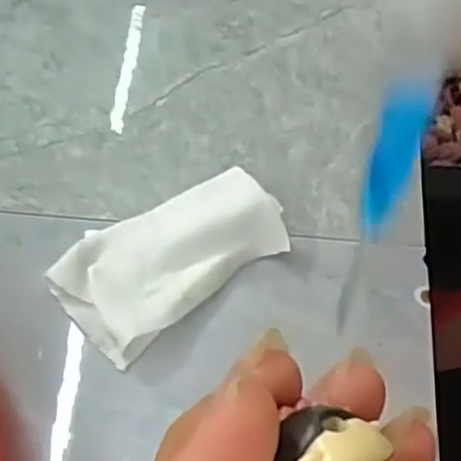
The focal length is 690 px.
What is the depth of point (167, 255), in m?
0.180
